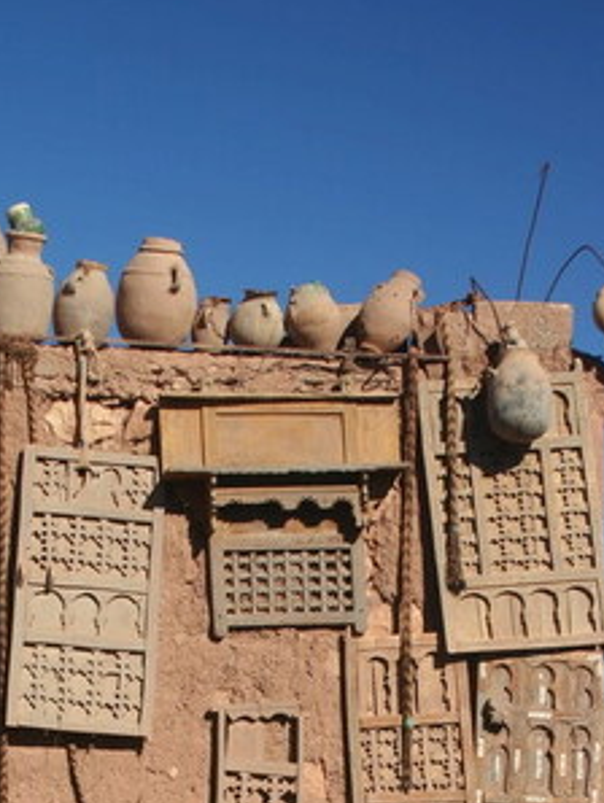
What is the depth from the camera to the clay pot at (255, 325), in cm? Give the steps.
Edge pixels: (255, 292), (255, 351)
True size parallel to the image plane ≈ 30.3 cm
Size in pixels = 351 − 292 = 59 px
Focal length ≈ 2220 px
Distance from the camera = focal length × true size / size in pixels = 2220 × 30.3 / 59 = 1140.1 cm
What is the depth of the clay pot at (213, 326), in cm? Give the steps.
Edge pixels: (215, 296), (208, 350)
True size parallel to the image plane ≈ 28.7 cm
Size in pixels = √((215 − 208)² + (350 − 296)²) = 54 px
Distance from the camera = focal length × true size / size in pixels = 2220 × 28.7 / 54 = 1179.9 cm
